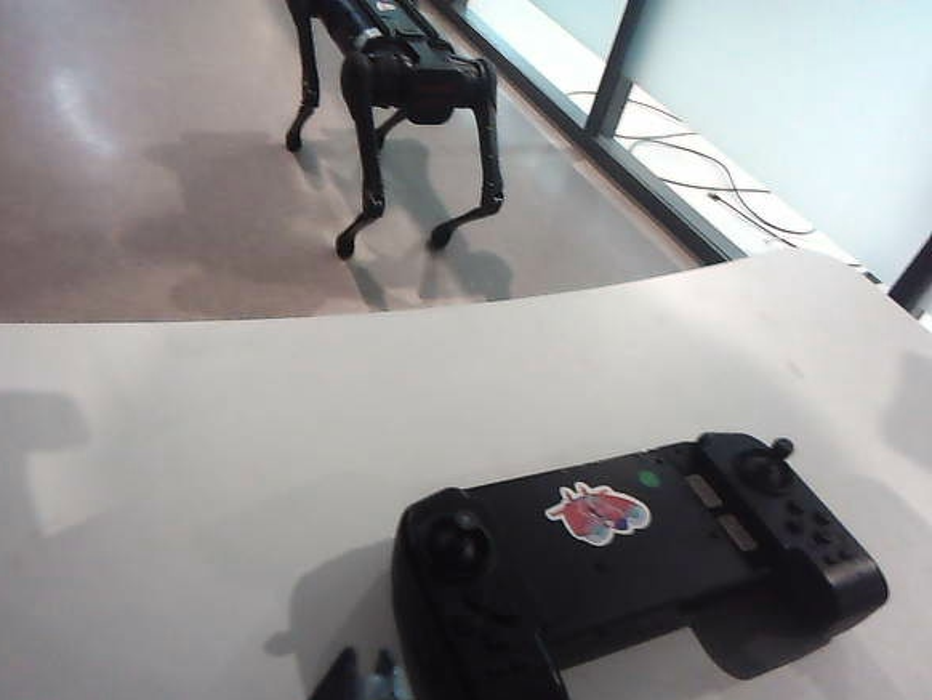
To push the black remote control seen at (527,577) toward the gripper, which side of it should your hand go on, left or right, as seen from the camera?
right
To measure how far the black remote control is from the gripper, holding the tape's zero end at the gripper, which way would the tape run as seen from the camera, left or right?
right
